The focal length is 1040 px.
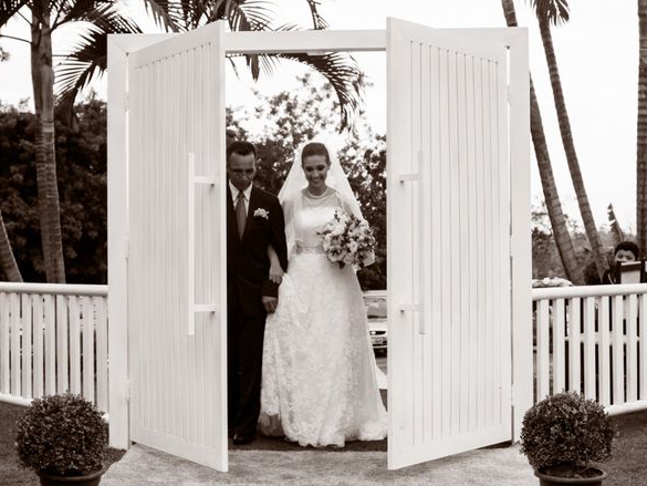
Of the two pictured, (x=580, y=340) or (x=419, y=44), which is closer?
(x=419, y=44)

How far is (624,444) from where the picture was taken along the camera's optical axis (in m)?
7.46

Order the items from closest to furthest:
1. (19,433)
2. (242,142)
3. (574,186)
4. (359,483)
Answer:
(19,433) < (359,483) < (242,142) < (574,186)

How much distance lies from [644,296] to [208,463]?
12.5 feet

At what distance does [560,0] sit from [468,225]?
7350mm

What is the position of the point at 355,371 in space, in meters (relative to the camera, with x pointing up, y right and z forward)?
(-0.95, 0.24, 7.71)

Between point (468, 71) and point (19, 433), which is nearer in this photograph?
point (19, 433)

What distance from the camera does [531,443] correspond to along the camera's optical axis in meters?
5.19

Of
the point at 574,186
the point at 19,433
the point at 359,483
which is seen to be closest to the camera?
the point at 19,433

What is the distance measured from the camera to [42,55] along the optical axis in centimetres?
1259

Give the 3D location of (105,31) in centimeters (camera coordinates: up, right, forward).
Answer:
(254, -262, 1244)

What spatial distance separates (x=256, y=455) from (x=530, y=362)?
2032 mm

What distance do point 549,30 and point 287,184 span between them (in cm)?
825

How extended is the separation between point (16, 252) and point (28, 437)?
24989 mm

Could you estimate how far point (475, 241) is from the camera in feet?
22.8

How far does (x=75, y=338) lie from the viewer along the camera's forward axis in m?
8.09

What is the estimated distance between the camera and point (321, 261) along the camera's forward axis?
7.71 metres

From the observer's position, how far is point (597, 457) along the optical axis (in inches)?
202

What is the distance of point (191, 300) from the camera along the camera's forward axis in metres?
6.08

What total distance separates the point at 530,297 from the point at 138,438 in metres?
2.92

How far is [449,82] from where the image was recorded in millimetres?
6775

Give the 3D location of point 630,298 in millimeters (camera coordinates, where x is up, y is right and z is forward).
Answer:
(-429, 2388, 8083)

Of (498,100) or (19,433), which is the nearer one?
(19,433)
